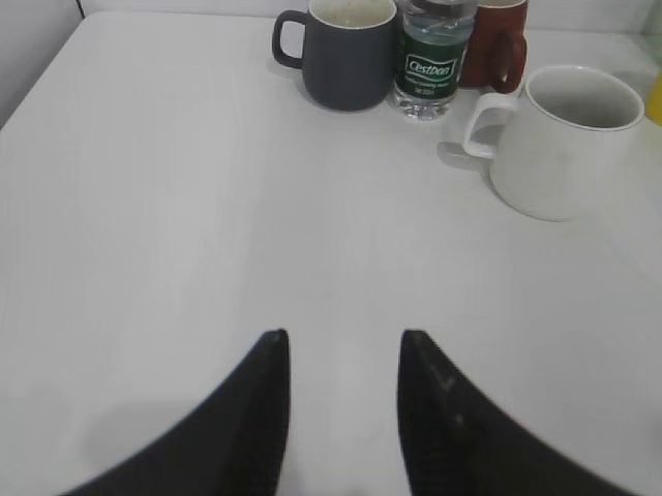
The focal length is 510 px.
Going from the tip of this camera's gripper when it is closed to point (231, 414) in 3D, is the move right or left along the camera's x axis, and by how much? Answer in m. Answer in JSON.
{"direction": "left", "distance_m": 0.018}

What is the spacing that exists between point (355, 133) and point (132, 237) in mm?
211

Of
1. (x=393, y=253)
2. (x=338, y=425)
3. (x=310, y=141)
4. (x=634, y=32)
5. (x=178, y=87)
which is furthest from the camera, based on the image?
(x=634, y=32)

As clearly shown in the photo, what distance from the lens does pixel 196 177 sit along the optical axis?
1.371ft

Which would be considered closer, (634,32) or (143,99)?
(143,99)

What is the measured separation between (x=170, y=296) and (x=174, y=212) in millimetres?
78

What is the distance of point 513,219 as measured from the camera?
396 mm

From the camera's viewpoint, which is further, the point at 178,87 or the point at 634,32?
the point at 634,32

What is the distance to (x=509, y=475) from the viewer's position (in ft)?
0.213

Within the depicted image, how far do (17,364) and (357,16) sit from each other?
0.397 metres

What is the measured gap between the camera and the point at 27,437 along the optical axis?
0.276 meters

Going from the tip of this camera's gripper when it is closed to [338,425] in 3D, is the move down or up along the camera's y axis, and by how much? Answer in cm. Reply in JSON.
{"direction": "down", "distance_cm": 7.7}

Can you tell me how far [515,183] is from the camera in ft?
1.291

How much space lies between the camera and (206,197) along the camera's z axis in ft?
1.319

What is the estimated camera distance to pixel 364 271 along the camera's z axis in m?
0.358

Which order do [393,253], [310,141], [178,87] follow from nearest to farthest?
[393,253], [310,141], [178,87]

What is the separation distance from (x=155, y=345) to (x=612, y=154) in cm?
32.9

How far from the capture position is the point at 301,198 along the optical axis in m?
0.404

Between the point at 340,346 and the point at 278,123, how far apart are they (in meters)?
0.236

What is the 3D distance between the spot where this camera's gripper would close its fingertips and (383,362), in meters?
0.200

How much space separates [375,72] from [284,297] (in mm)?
230

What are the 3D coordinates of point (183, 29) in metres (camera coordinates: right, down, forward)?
(-0.167, -0.227, 0.579)

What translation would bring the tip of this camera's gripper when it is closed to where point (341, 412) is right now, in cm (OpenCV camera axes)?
(0.4, 7.2, 17.0)

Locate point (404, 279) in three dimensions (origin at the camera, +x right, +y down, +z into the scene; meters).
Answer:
(0.051, 0.034, 0.354)

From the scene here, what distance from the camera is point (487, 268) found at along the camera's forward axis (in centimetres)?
36.3

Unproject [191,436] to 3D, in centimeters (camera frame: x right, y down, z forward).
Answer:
(-2.0, 3.0, 7.5)

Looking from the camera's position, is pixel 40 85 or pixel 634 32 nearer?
pixel 40 85
